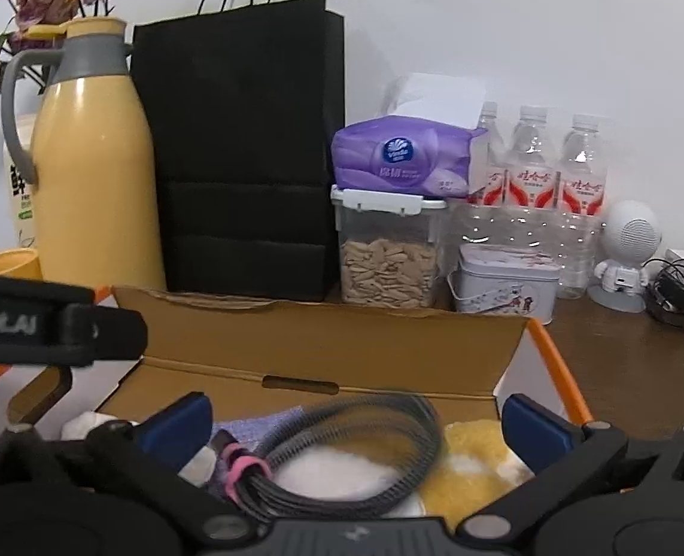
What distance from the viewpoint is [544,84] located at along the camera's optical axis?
0.47 meters

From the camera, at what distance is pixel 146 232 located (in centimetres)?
41.8

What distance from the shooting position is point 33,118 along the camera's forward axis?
0.45 meters

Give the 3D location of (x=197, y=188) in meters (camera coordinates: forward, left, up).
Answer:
(0.483, 0.165, 0.102)

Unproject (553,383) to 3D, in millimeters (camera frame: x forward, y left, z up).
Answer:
(222, -117, -58)

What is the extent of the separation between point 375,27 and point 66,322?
0.51m

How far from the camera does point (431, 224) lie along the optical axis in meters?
0.41

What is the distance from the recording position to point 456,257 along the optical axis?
1.526 feet

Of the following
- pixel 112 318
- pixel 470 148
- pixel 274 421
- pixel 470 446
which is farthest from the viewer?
pixel 470 148

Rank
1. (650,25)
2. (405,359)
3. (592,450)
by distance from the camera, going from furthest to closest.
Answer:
(650,25)
(405,359)
(592,450)

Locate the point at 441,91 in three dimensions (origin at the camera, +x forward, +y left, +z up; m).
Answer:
(0.442, -0.105, 0.201)

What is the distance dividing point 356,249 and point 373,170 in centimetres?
8.3

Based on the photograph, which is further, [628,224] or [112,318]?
[628,224]

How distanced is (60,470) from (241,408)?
0.25 meters

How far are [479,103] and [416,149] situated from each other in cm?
10.7

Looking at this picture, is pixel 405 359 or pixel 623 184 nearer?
pixel 405 359

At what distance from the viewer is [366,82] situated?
51.0 centimetres

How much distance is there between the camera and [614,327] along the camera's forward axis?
0.43 m

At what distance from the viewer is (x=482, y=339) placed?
0.29 metres

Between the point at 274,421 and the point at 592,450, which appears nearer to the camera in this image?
the point at 592,450

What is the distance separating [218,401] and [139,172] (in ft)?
0.77

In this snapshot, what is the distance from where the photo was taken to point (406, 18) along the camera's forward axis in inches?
18.63

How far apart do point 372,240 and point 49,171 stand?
1.064ft
